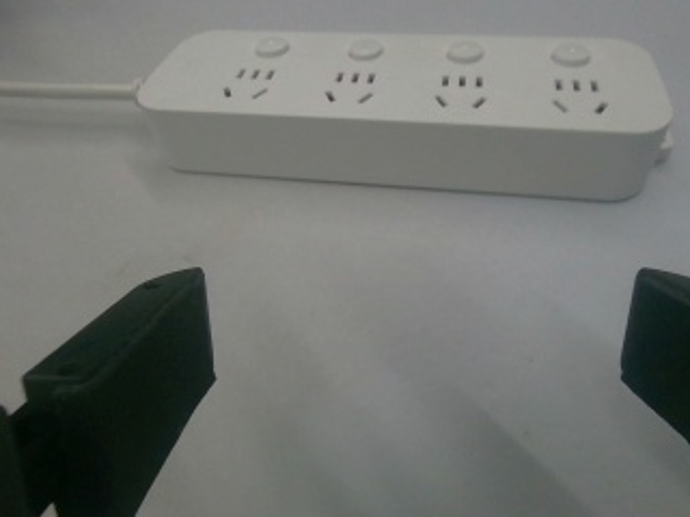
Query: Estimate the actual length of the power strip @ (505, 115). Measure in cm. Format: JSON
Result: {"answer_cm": 19.2}
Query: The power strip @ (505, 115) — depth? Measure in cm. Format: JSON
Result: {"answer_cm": 16.5}
